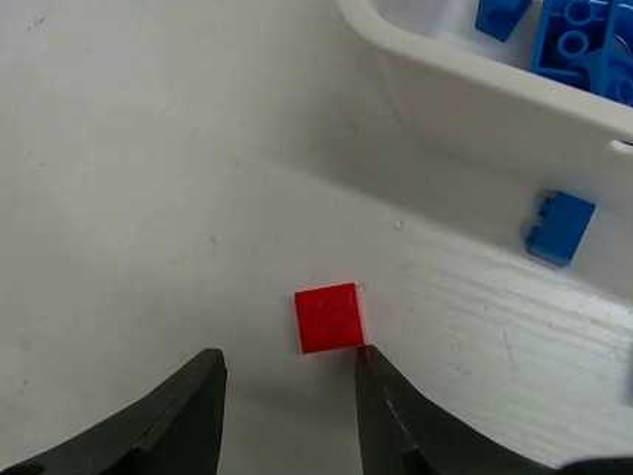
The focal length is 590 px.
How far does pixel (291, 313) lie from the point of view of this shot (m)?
Roughly 0.154 meters.
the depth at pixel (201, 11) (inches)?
Roughly 6.9 inches.
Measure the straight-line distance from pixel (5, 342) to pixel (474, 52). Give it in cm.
Roughly 15.4 centimeters.
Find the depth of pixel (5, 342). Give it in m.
Roughly 0.166 meters.
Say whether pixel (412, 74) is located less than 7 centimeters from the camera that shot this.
No.
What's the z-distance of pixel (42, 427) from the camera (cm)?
Roughly 16.0 centimeters.
